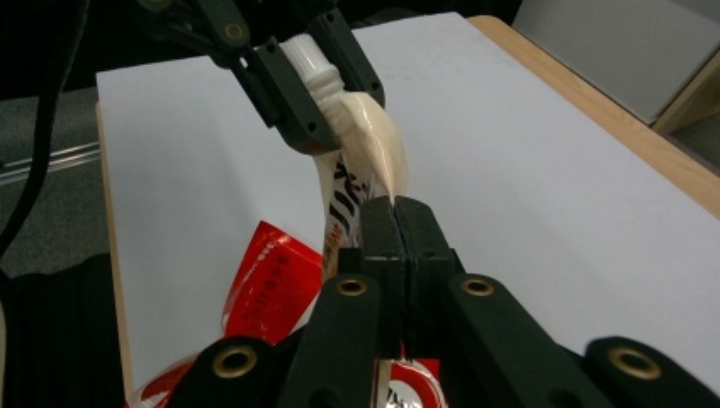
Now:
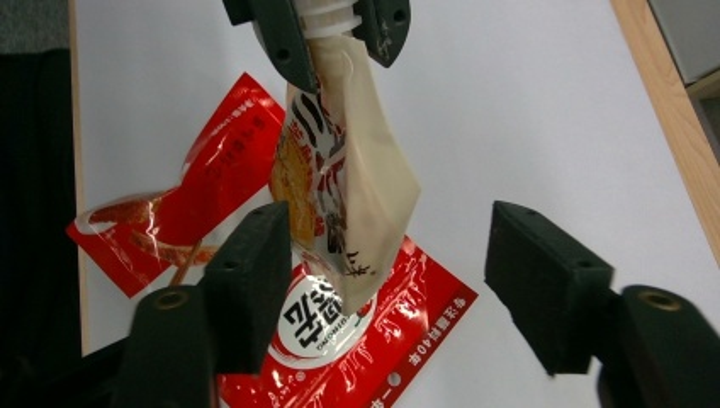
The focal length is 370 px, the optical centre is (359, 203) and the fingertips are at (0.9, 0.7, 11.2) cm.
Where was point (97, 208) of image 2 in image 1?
[147, 383]
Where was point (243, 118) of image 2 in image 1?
[268, 259]
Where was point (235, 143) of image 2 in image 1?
[265, 283]
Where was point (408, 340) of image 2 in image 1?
out of view
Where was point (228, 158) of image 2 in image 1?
[262, 299]
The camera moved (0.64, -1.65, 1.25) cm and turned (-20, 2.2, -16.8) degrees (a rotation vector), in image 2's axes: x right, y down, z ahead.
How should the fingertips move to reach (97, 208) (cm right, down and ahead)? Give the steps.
In image 1: (147, 383)
Lens distortion: small
With the camera's turn undone = (147, 383) rotated by (20, -2.2, 16.8) degrees = (121, 180)
Disparity in y = 180 - 208 = -28 px
Pixels from centre = 180 - 203 = -23 px
Depth = (focal length × move down - pixels from centre × move ahead) / disparity = (370 × (-1.65) - (-23) × 1.25) / (-28) = (-610.5 - (-28.75)) / (-28) = -581.75 / (-28) = 20.8 cm
Right of the camera ≈ -14.9 cm
Down from the camera ≈ 0.3 cm
From the fingertips = (right, down, depth) - fingertips = (-14.9, 0.3, 20.8) - (0.9, 0.7, 11.2) = (-15.8, -0.4, 9.6) cm
Between the fingers? no
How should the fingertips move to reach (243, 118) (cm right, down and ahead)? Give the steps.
In image 1: (268, 259)
Lens distortion: small
With the camera's turn undone = (268, 259) rotated by (20, -2.2, 16.8) degrees = (257, 98)
Disparity in y = 98 - 118 = -20 px
Pixels from centre = 98 - 203 = -105 px
Depth = (focal length × move down - pixels from centre × move ahead) / disparity = (370 × (-1.65) - (-105) × 1.25) / (-20) = (-610.5 - (-131.25)) / (-20) = -479.25 / (-20) = 24.0 cm
Right of the camera = (x - centre x) × depth / focal length = (243 - 359) × 24.0 / 370 = -7.5 cm
Down from the camera = (y - centre y) × depth / focal length = (118 - 203) × 24.0 / 370 = -5.5 cm
From the fingertips = (right, down, depth) - fingertips = (-7.5, -5.5, 24.0) - (0.9, 0.7, 11.2) = (-8.4, -6.2, 12.8) cm
Between the fingers? no
